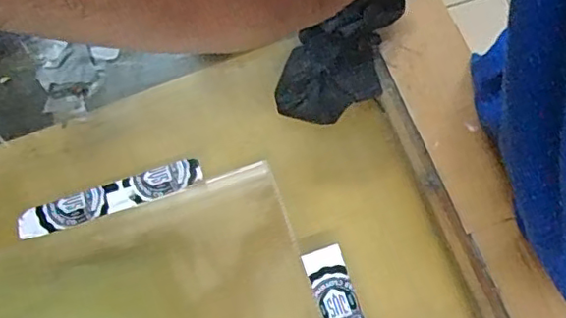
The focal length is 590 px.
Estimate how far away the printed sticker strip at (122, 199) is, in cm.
50.1
